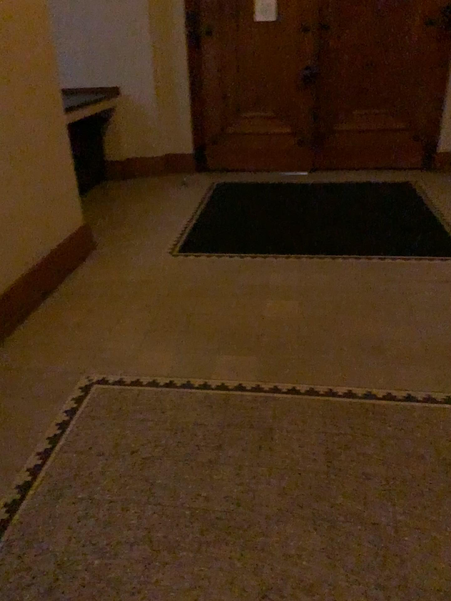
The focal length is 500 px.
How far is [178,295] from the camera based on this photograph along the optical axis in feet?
9.99

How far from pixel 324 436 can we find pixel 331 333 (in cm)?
77

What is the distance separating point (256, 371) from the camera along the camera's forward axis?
2.33 metres

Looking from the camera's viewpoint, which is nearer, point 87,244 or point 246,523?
point 246,523

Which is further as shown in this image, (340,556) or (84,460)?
(84,460)

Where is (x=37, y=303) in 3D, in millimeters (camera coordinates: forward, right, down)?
(2975, -1108, 53)

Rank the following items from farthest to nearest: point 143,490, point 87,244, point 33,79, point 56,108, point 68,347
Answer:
point 87,244
point 56,108
point 33,79
point 68,347
point 143,490

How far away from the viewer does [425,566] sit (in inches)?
57.1

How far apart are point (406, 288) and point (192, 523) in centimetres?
202

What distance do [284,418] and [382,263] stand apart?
5.72 feet

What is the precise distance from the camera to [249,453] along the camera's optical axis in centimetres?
186

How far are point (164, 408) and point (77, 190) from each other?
10.8 ft

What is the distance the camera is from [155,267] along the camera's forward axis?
11.3 feet

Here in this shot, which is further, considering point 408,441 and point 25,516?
point 408,441

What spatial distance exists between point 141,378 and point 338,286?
1398 mm

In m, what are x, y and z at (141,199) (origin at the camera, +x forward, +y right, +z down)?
(4.89, -0.81, -0.92)

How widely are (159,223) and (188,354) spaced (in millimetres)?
2030

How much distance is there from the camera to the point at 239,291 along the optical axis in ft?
10.1

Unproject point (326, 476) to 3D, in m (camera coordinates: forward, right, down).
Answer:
(1.75, 0.36, 0.64)

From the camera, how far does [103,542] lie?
155cm

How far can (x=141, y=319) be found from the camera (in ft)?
9.21

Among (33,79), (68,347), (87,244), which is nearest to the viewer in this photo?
(68,347)

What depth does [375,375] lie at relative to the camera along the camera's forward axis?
226 cm
